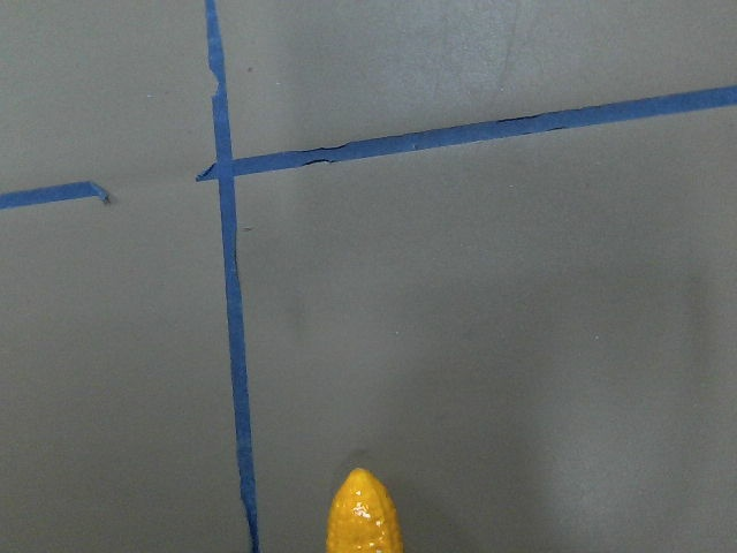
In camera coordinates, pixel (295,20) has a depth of 31.6 centimeters.
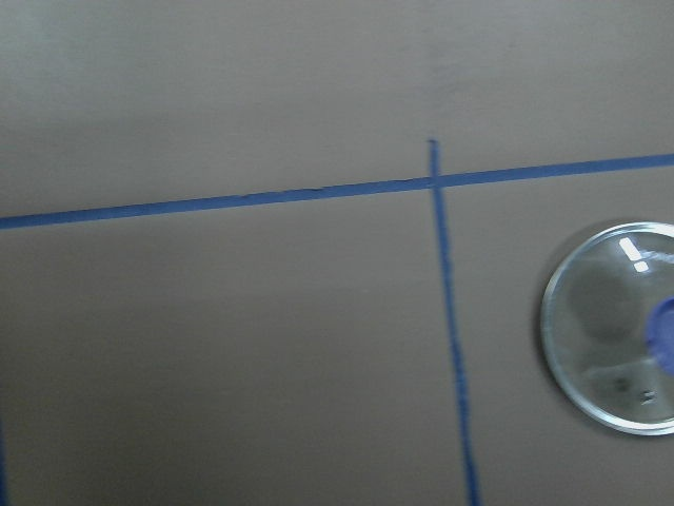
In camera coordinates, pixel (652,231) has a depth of 41.0 centimeters.
